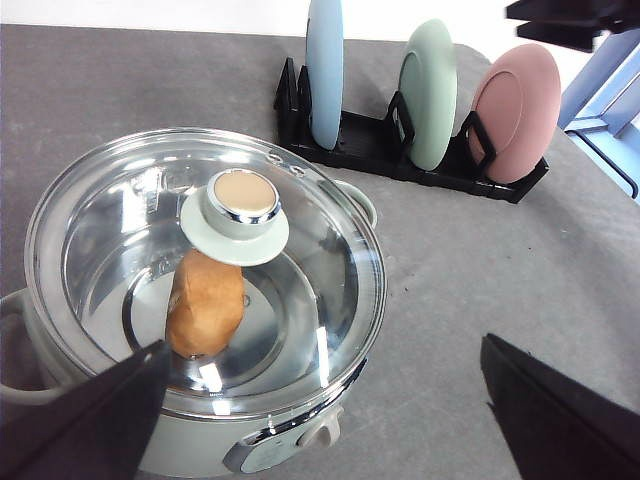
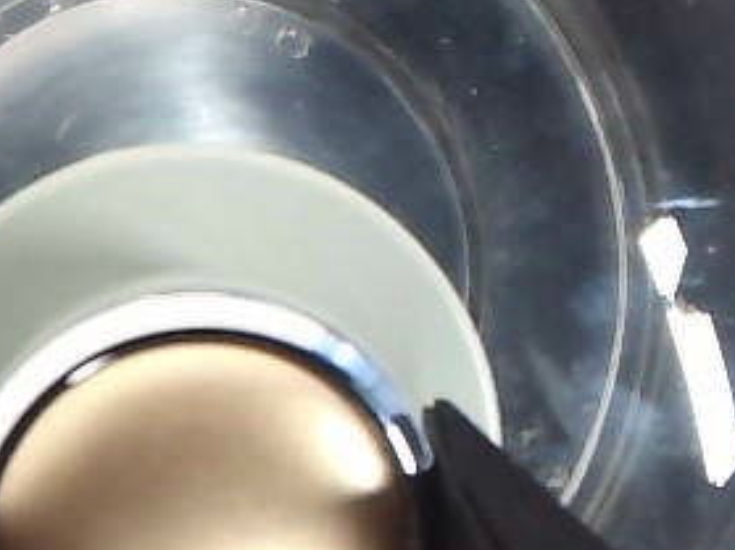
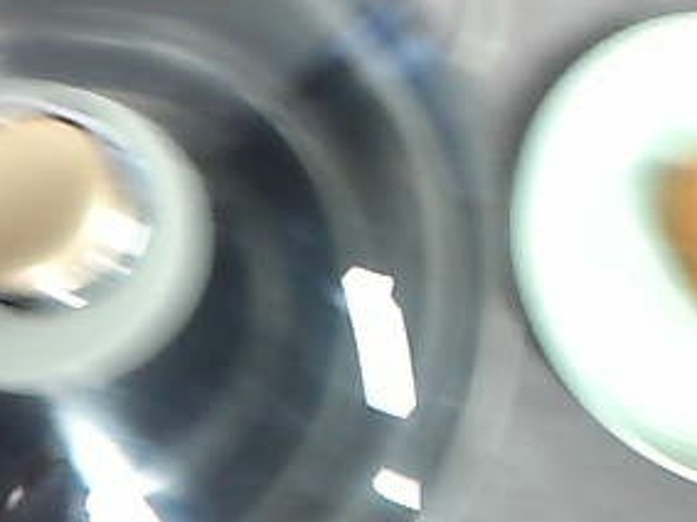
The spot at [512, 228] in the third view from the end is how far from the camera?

70.8cm

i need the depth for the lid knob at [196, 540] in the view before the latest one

10.8cm

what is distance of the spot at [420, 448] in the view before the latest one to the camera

11.7cm

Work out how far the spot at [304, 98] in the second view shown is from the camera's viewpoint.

26.5cm

